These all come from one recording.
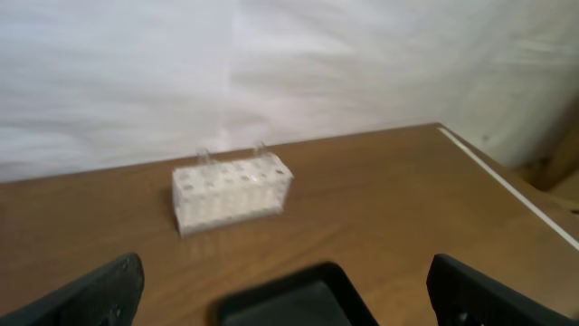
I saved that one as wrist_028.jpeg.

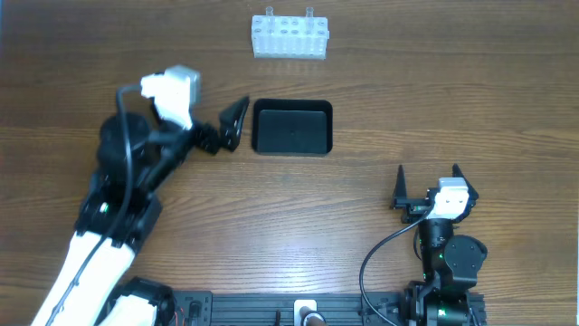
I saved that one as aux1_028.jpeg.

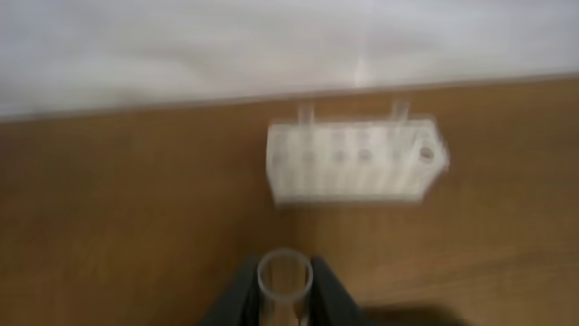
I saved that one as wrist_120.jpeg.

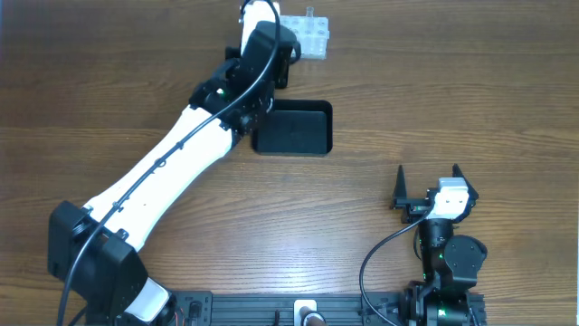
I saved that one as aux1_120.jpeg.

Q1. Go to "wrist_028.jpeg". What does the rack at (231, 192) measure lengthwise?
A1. 19.0 centimetres

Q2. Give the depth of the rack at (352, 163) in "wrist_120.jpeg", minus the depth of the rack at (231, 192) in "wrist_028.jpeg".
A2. -13.8 centimetres

